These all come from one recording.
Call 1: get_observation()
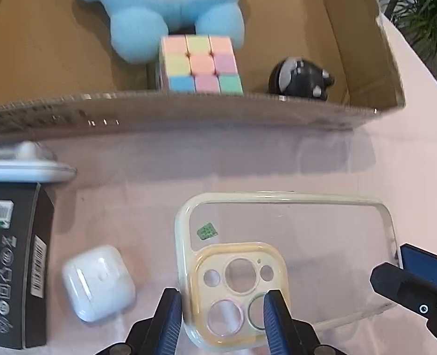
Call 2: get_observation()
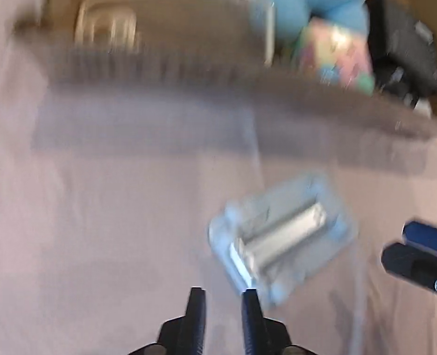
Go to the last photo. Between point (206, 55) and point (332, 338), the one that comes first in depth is point (206, 55).
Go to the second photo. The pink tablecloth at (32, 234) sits 15 cm from the camera.
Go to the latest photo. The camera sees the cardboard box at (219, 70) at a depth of 17 cm.
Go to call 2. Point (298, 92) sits 19 cm from the camera.
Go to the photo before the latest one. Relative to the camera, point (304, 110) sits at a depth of 21 cm.
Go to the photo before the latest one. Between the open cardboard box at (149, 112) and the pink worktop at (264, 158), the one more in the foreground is the open cardboard box.
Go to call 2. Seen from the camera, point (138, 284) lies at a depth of 16 cm.
